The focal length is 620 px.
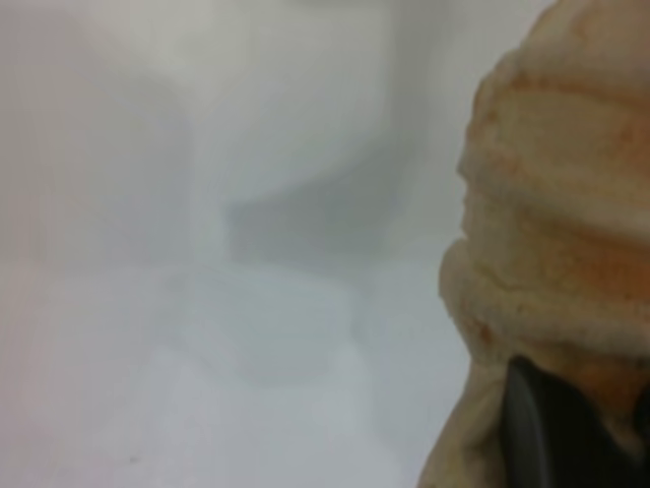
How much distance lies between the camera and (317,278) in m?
0.214

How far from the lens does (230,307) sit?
0.215 m

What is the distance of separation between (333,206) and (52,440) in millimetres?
134

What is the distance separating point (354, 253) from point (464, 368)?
0.065 meters

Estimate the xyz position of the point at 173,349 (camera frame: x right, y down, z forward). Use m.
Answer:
(-0.052, 0.035, 0.218)

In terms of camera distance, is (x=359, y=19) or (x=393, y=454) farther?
(x=393, y=454)

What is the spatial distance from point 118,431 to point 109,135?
11.0cm

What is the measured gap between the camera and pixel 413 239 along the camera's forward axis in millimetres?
211

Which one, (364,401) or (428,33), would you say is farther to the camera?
(364,401)

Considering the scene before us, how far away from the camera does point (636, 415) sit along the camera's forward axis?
0.107 m

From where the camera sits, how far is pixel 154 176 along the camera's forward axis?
193 millimetres

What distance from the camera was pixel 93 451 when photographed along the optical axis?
0.231m

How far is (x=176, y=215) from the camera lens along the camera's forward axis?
0.199 metres

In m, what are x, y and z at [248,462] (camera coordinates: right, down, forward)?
(-0.028, 0.082, 0.240)

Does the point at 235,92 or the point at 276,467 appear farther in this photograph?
the point at 276,467

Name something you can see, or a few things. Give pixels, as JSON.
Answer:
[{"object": "ridged bread", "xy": [559, 223]}]

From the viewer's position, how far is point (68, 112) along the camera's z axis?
0.182m
